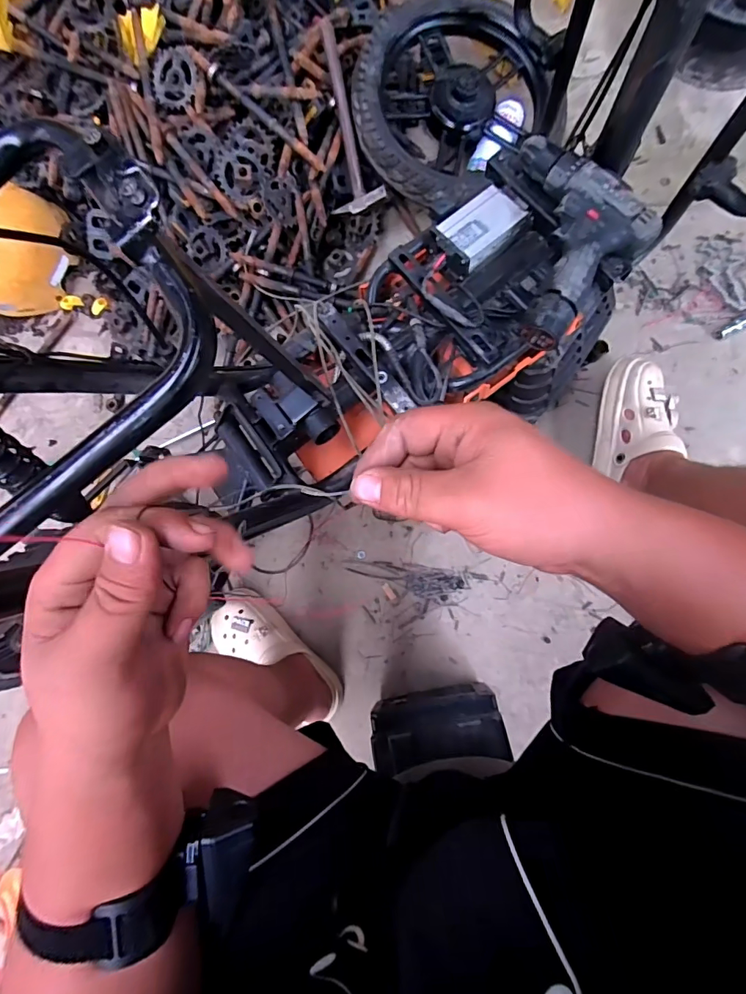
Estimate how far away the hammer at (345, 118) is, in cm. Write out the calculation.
Opposite edges: (328, 17), (345, 213)
True size across the view ≈ 35.5 cm
Size in pixels = √((345 - 328)² + (213 - 17)²) = 197 px
Focal length ≈ 450 px
Depth = focal length · true size / size in pixels = 450 · 35.5 / 197 = 81.1 cm
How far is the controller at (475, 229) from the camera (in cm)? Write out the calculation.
Opposite edges: (451, 262), (525, 207)
True size across the view ≈ 11.9 cm
Size in pixels = √((525 - 451)² + (262 - 207)²) = 92 px
Depth = focal length · true size / size in pixels = 450 · 11.9 / 92 = 58.2 cm
